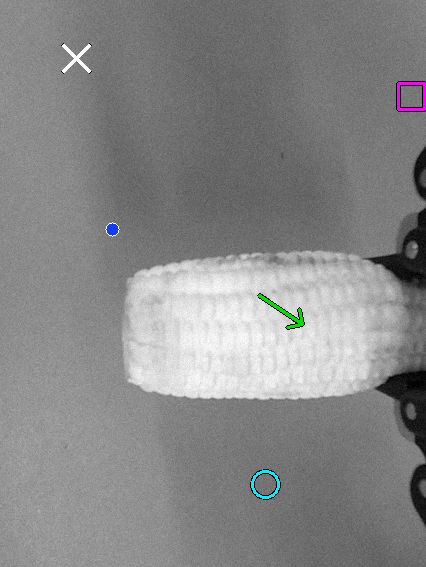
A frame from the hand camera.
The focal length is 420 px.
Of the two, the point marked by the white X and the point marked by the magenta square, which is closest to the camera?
The point marked by the white X is closest.
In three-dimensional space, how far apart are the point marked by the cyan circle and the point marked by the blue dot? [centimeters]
The distance is about 18.8 cm.
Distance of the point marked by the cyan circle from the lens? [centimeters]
About 27.0 cm from the camera.
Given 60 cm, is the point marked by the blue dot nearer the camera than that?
Yes
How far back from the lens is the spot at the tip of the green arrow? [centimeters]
11.5 cm, roughly.
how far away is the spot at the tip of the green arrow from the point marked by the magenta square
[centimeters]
roughly 30.0 cm
